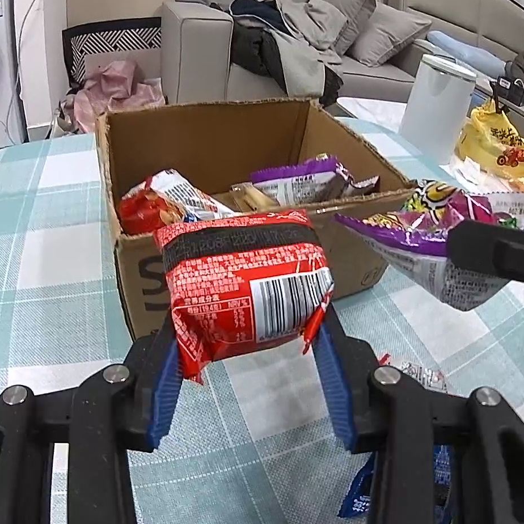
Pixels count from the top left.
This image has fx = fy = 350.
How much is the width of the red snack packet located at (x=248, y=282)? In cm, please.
5.3 cm
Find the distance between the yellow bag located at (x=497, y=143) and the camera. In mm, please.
725 mm
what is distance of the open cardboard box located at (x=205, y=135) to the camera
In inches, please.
12.0 in
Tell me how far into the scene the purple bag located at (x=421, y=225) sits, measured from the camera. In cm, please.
13.1 cm
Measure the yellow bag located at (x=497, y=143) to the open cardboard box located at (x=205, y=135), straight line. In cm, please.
80.1 cm
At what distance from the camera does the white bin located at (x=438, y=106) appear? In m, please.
0.656 m
